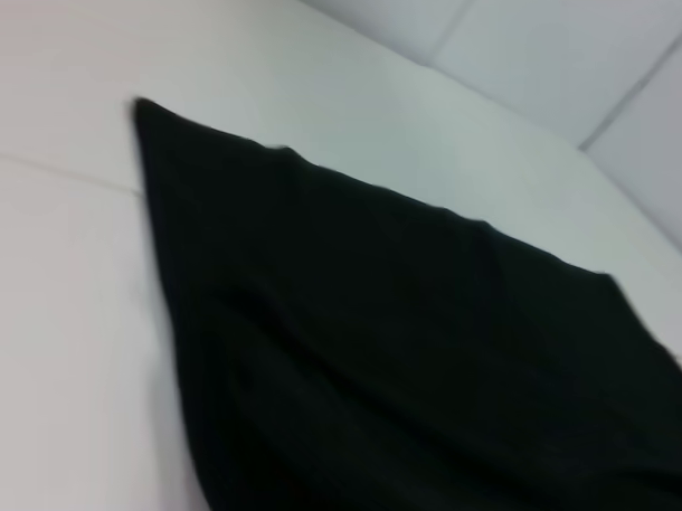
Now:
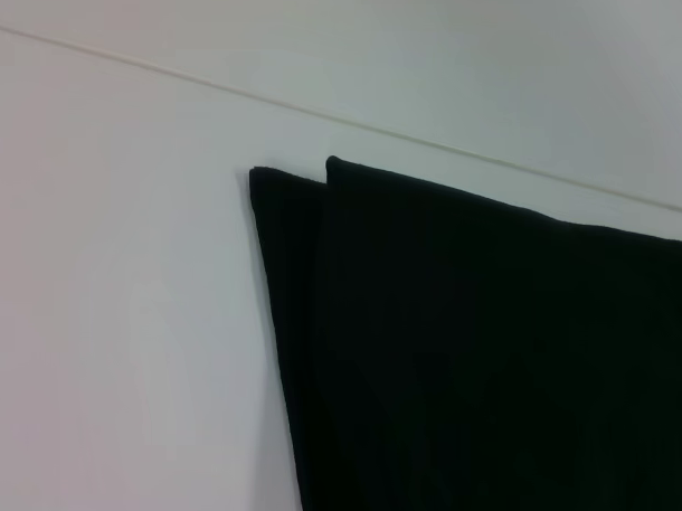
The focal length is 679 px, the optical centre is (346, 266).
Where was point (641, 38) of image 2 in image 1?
[460, 156]
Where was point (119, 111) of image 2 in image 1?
out of view
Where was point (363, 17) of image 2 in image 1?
[211, 116]
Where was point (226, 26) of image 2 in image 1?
[75, 110]
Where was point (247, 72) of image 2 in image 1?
[94, 151]
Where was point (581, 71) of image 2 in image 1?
[408, 178]
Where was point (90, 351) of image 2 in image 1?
out of view
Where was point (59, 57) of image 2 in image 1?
out of view
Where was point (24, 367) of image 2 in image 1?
out of view
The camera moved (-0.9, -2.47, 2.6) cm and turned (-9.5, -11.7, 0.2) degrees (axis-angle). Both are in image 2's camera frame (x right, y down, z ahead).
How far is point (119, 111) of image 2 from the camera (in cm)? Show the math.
In image 1: out of view, so can't triangulate
Depth ≈ 29.5 cm
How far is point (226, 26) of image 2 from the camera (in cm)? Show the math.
In image 1: (75, 110)
Lens distortion: small
Without the rotation = (75, 110) rotated by (9.5, 11.7, -0.2) degrees = (215, -1)
Disparity in y = -1 - 26 = -27 px
Pixels from centre = -1 - 266 = -267 px
Depth = (focal length * move down - pixels from centre * move ahead) / disparity = (679 * (-2.47) - (-267) * 2.6) / (-27) = (-1677.13 - (-694.2)) / (-27) = -982.93 / (-27) = 36.4 cm
